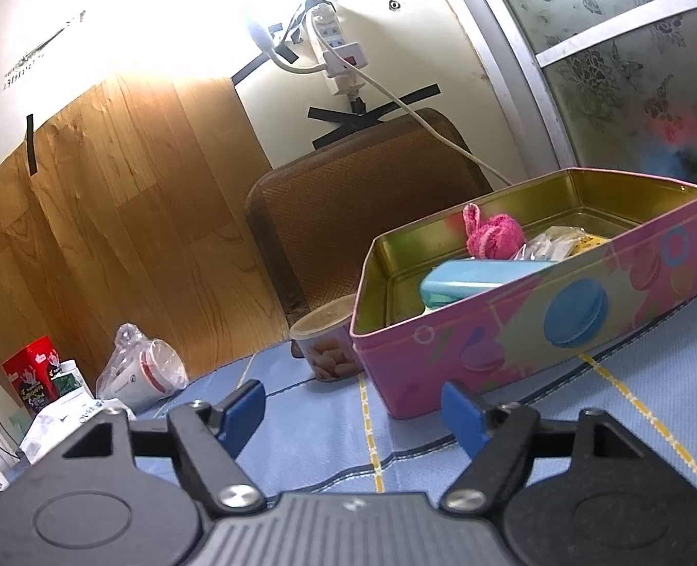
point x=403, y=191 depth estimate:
57.2 centimetres
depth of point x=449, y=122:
57.7 centimetres
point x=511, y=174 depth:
62.3 centimetres
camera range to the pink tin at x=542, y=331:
22.0 centimetres
